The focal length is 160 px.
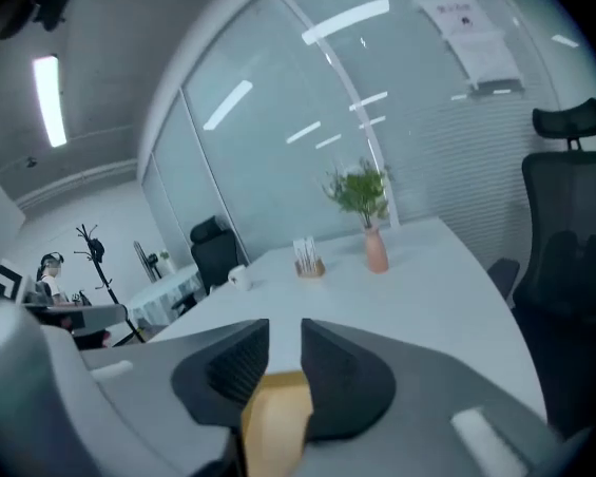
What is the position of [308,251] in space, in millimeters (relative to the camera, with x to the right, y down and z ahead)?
(37, 46, 558)

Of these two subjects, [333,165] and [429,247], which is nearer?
[429,247]

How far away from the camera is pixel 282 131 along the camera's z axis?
0.764 metres

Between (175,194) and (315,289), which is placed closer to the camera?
(315,289)

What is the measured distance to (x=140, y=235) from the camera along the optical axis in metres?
2.015

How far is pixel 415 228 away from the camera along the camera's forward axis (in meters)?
0.591

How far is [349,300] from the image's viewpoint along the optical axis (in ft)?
1.238

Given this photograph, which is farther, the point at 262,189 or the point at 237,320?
the point at 262,189

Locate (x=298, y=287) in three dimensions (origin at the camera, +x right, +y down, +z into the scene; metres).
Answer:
(0.001, 0.166, 0.524)

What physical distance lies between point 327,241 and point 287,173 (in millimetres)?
436

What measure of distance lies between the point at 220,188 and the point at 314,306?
114.2 centimetres

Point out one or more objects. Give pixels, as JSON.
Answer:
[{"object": "yellow container", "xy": [276, 430]}]

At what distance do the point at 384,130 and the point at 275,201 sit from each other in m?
0.685

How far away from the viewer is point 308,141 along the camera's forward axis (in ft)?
2.411

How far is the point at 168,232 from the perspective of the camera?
207.2 centimetres

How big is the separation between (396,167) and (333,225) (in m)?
0.414

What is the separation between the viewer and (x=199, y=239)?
127.5 centimetres

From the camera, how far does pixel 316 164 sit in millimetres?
765
